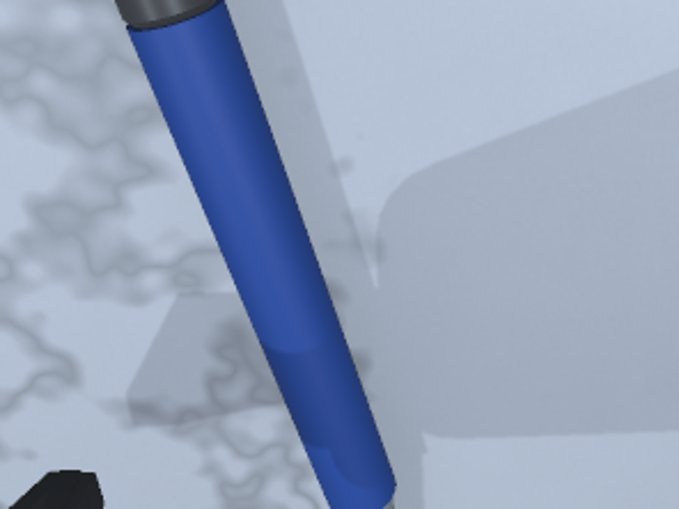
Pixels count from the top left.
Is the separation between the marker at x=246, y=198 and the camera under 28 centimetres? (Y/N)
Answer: Y
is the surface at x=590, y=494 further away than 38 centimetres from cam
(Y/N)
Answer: N
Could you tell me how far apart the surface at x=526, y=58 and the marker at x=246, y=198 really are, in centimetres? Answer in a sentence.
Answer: The distance of the surface at x=526, y=58 from the marker at x=246, y=198 is about 4.0 centimetres.
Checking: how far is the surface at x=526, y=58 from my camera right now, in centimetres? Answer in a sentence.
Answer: The z-distance from the camera to the surface at x=526, y=58 is 11.3 centimetres.
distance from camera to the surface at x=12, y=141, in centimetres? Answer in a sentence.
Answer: The depth of the surface at x=12, y=141 is 12.3 centimetres.
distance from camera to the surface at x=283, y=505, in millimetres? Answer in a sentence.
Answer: From where the picture was taken, the surface at x=283, y=505 is about 157 millimetres away.
